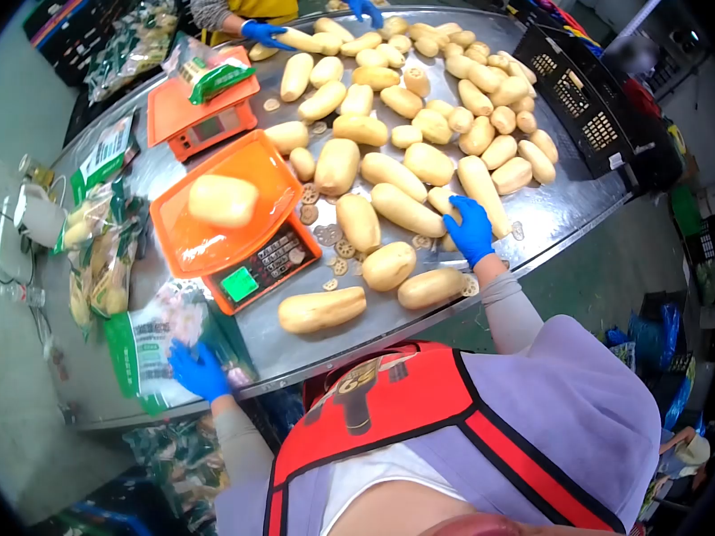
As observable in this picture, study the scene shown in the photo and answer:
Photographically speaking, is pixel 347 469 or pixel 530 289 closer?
pixel 347 469

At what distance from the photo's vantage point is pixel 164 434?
0.475 meters

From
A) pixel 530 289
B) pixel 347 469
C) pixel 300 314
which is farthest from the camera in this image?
pixel 530 289

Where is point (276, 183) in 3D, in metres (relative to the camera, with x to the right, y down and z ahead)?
(-0.144, -0.150, 0.460)

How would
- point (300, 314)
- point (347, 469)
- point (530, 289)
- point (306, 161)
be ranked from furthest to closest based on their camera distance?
1. point (530, 289)
2. point (306, 161)
3. point (300, 314)
4. point (347, 469)

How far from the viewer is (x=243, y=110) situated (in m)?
0.532

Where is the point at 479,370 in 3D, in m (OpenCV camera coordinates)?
(0.116, 0.097, 0.232)

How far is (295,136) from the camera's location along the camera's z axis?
1.763ft

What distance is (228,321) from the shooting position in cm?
50.8

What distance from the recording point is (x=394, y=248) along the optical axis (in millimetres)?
530

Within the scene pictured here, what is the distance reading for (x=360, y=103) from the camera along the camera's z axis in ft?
1.883

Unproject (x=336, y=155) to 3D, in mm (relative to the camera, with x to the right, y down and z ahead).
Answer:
(-42, -228, 528)

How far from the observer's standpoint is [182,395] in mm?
464

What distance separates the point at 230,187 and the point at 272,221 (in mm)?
100

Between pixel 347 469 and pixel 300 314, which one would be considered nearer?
pixel 347 469

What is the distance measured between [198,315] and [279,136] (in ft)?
1.369

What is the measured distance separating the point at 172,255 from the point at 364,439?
17.71 inches

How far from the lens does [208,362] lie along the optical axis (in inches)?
18.78

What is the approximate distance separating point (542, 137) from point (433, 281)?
0.531 metres

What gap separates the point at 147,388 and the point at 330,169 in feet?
2.087

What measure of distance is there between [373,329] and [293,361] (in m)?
0.175

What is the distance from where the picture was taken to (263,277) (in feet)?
1.667
